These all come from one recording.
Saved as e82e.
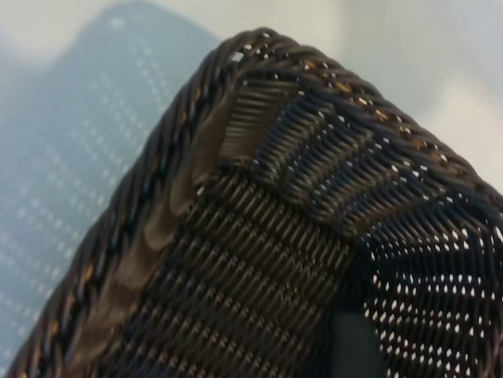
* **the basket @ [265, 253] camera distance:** 22.4 centimetres.
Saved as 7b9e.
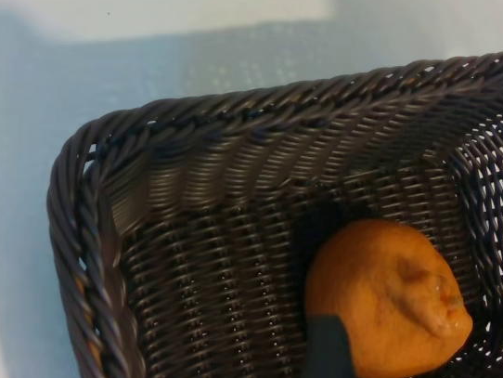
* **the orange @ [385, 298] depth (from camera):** 19.0 centimetres.
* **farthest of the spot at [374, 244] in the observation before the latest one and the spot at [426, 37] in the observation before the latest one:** The spot at [426, 37] in the observation before the latest one.
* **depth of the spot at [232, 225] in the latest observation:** 20.9 centimetres.
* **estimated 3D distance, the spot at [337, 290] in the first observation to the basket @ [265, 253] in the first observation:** 4.3 centimetres.
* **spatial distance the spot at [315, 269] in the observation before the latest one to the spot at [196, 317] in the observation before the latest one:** 6.3 centimetres.
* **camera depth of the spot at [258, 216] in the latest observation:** 21.4 centimetres.
